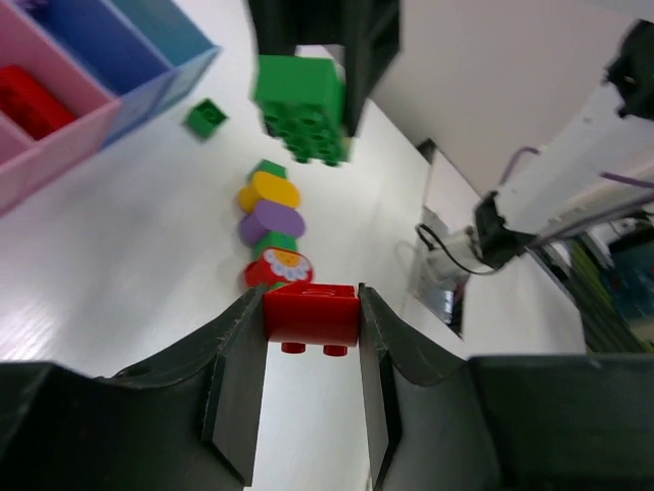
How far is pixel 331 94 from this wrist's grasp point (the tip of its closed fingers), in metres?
0.079

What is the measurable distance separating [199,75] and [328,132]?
318 millimetres

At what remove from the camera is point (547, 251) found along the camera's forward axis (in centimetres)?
109.8

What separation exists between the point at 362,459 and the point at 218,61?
1.636 ft

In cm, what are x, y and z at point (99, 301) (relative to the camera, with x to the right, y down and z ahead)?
(-17.9, 4.3, 30.8)

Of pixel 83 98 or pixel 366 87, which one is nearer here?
pixel 366 87

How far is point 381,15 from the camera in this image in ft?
0.633

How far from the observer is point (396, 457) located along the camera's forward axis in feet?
0.233

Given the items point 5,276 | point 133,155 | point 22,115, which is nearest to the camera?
point 5,276

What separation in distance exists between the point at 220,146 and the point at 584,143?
1.285 ft

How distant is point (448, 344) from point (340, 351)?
493mm

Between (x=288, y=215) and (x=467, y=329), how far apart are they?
1.257 feet

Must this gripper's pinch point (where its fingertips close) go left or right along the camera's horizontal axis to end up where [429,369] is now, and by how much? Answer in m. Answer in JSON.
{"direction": "right", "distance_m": 0.025}

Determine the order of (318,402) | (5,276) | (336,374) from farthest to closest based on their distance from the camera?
(336,374) → (318,402) → (5,276)

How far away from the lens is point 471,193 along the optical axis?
0.874 meters

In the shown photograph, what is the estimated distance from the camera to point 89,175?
341 millimetres

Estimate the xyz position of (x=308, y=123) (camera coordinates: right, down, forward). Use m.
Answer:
(-0.010, -0.052, 0.170)

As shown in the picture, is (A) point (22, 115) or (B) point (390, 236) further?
(B) point (390, 236)

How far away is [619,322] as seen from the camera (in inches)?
154.08

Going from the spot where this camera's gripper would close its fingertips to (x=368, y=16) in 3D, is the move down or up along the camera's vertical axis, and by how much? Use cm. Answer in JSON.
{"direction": "up", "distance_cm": 12.0}

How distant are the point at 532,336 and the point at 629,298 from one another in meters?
4.265

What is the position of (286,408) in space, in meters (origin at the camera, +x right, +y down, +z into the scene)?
(-0.042, 0.154, 0.377)

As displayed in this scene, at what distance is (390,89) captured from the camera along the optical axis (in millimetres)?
781

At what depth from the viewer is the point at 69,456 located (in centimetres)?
4.1

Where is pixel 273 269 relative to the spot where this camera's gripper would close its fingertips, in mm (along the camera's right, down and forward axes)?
(-47, 4, 228)

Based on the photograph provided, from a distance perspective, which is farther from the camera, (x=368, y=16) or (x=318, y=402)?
(x=318, y=402)

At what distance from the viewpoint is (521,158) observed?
78.8 cm
